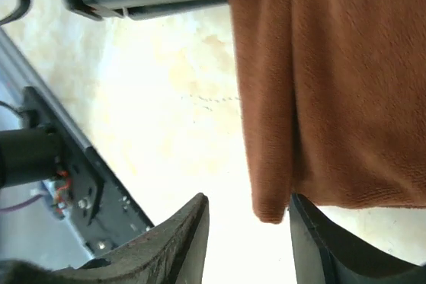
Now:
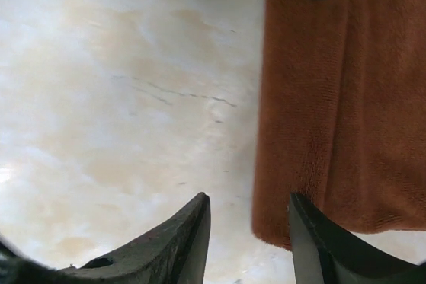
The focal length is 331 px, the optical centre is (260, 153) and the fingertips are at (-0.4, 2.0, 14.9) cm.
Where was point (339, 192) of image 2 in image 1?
[315, 164]
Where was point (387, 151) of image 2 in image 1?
[366, 117]
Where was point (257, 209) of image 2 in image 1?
[254, 195]
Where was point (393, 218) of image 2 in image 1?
[381, 191]
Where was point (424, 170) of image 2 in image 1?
[410, 133]
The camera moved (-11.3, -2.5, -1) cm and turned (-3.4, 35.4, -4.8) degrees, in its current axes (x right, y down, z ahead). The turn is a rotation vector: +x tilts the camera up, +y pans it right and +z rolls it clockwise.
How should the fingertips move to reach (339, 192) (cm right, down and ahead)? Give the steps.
Match in image 1: (315, 164)
Lens distortion: small
With the camera's turn undone = (315, 164) rotated by (3.4, -35.4, 4.8) degrees = (99, 139)
Disparity in x = 99 - 339 = -240 px
Pixels from centre = 99 - 260 = -161 px
Depth = (focal length * move right - pixels from centre * move ahead) / disparity = (331 * (-11.3) - (-161) * (-1)) / (-240) = (-3740.3 - 161) / (-240) = -3901.3 / (-240) = 16.3 cm
Right of the camera = (x - centre x) * depth / focal length = (339 - 260) * 16.3 / 331 = 3.9 cm
Down from the camera = (y - centre y) * depth / focal length = (192 - 153) * 16.3 / 331 = 1.9 cm
From the fingertips = (right, down, depth) - fingertips = (3.9, 1.9, 16.3) - (-0.4, 2.0, 14.9) = (4.3, -0.1, 1.4) cm
Between the fingers? maybe
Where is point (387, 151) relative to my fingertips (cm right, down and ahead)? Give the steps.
Match in image 1: (366, 117)
Lens distortion: small
With the camera's turn undone = (366, 117) rotated by (3.4, -35.4, 4.8) degrees = (159, 97)
Disparity in x = 159 - 387 = -228 px
Pixels from centre = 159 - 260 = -101 px
Depth = (focal length * move right - pixels from centre * move ahead) / disparity = (331 * (-11.3) - (-101) * (-1)) / (-228) = (-3740.3 - 101) / (-228) = -3841.3 / (-228) = 16.8 cm
Right of the camera = (x - centre x) * depth / focal length = (387 - 260) * 16.8 / 331 = 6.4 cm
Down from the camera = (y - centre y) * depth / focal length = (151 - 153) * 16.8 / 331 = -0.1 cm
From the fingertips = (right, down, depth) - fingertips = (6.4, -0.1, 16.8) - (-0.4, 2.0, 14.9) = (6.8, -2.1, 1.9) cm
Between the fingers? no
